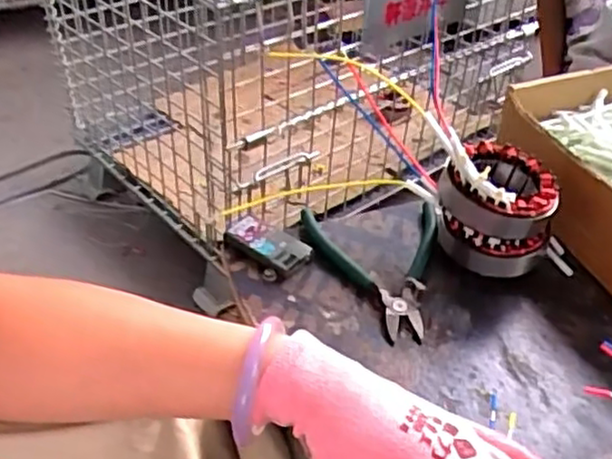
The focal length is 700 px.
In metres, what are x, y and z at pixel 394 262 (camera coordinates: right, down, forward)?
(0.073, 0.027, 0.568)

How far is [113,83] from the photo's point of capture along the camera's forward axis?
4.381 feet

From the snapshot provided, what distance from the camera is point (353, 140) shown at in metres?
1.310

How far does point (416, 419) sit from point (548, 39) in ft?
3.547

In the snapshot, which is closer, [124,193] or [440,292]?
[440,292]

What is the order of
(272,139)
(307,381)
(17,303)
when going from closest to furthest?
(307,381)
(17,303)
(272,139)

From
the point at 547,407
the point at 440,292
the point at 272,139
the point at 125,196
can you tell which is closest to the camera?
the point at 547,407

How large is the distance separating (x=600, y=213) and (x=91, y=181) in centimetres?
123.1

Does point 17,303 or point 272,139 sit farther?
point 272,139

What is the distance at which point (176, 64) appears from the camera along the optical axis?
1.173 m

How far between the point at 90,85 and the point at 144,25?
253 millimetres

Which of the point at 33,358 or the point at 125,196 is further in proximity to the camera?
the point at 125,196

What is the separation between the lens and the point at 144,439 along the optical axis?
1.389 ft

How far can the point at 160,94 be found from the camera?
125.0cm

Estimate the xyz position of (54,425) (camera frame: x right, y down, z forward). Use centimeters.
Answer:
(-14.3, 11.2, 40.2)

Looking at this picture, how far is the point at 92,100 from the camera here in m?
1.407

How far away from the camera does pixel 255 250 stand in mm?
554

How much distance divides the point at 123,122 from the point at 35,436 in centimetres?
103.5

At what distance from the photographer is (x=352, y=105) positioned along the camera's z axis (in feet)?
3.951

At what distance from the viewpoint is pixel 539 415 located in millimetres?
457

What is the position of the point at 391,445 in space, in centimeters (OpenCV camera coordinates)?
(4.1, 10.4, 33.4)

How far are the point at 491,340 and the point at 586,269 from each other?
0.385 feet

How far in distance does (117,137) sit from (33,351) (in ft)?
3.535
